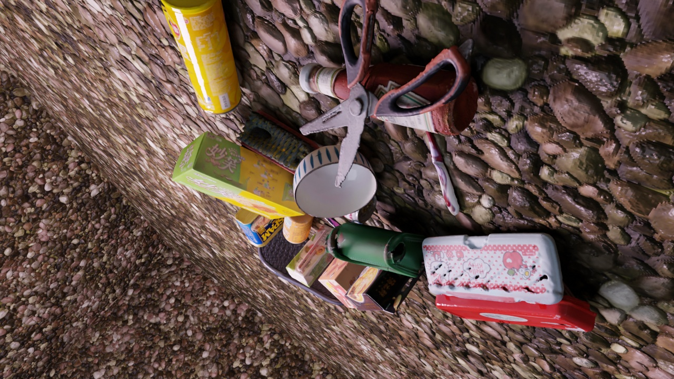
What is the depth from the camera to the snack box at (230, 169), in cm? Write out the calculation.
Edges: (176, 161), (304, 213)
Physical size parallel to the image plane ≈ 24.3 cm
Size in pixels = √((304 - 176)² + (213 - 161)²) = 138 px
Focal length ≈ 480 px
Depth = focal length × physical size / size in pixels = 480 × 24.3 / 138 = 84.5 cm
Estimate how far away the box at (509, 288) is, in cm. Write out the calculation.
Edges: (429, 290), (589, 305)
Physical size parallel to the image plane ≈ 20.4 cm
Size in pixels = √((589 - 429)² + (305 - 290)²) = 161 px
Depth = focal length × physical size / size in pixels = 480 × 20.4 / 161 = 60.8 cm
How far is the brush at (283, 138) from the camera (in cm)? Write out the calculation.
Edges: (251, 113), (314, 150)
Physical size parallel to the image plane ≈ 11.5 cm
Size in pixels = √((314 - 251)² + (150 - 113)²) = 73 px
Depth = focal length × physical size / size in pixels = 480 × 11.5 / 73 = 75.6 cm
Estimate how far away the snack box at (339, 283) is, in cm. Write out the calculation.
Edges: (361, 265), (349, 308)
Physical size parallel to the image plane ≈ 9.4 cm
Size in pixels = √((361 - 349)² + (308 - 265)²) = 45 px
Depth = focal length × physical size / size in pixels = 480 × 9.4 / 45 = 100.3 cm
